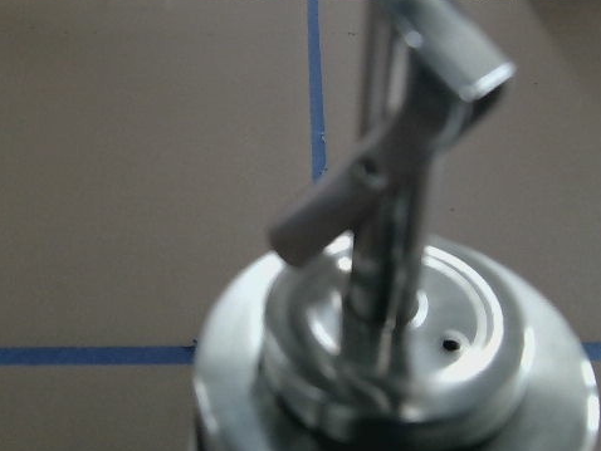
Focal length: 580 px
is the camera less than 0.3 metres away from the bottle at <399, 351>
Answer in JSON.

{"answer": true}

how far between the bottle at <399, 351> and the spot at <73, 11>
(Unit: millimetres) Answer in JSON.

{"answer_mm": 513}

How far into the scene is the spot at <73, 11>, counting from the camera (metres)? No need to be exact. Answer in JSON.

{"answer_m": 0.53}

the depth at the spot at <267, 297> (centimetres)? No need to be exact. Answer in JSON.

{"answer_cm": 15}

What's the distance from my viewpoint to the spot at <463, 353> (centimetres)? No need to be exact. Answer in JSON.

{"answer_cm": 13}

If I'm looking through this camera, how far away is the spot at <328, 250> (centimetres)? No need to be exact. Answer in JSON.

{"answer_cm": 15}

